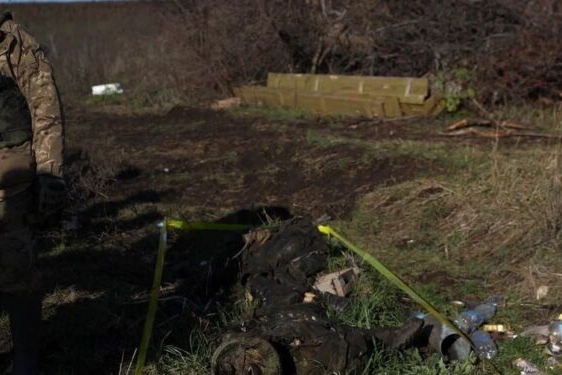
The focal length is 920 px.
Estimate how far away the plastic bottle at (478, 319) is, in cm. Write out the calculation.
Endpoints: (458, 326), (496, 304)
Physical size ≈ 23.4 cm
Apparent size = √((496 − 458)² + (326 − 304)²) = 44 px
Depth = focal length × physical size ÷ apparent size = 920 × 23.4 ÷ 44 = 489.3 cm
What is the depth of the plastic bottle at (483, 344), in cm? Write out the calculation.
Endpoints: (476, 330), (492, 358)
Physical size ≈ 15.8 cm
Apparent size = √((492 − 476)² + (358 − 330)²) = 32 px
Depth = focal length × physical size ÷ apparent size = 920 × 15.8 ÷ 32 = 454.2 cm
